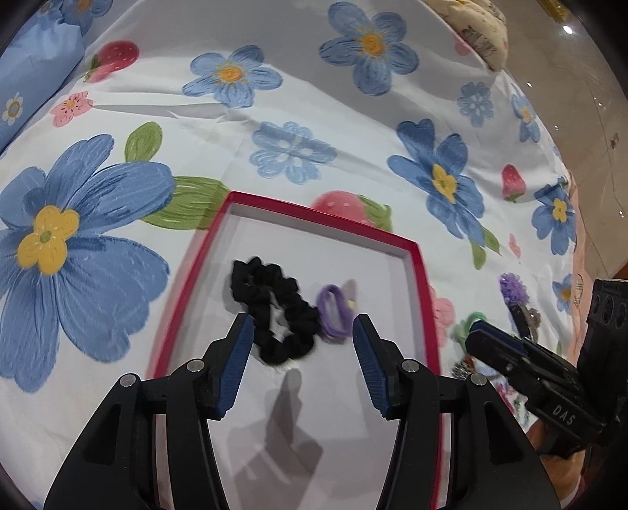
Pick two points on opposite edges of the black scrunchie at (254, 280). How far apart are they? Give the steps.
Real size ≈ 8.6 cm
Opposite edges: (254, 256), (300, 357)
Apparent size = √((300 − 254)² + (357 − 256)²) = 111 px
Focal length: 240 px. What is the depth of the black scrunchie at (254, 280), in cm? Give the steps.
Depth = focal length × real size ÷ apparent size = 240 × 8.6 ÷ 111 = 18.6 cm
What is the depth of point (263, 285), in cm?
18.3
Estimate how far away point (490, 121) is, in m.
0.35
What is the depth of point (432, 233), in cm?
30.7
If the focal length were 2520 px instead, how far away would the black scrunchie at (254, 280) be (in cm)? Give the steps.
Depth = focal length × real size ÷ apparent size = 2520 × 8.6 ÷ 111 = 195.2 cm
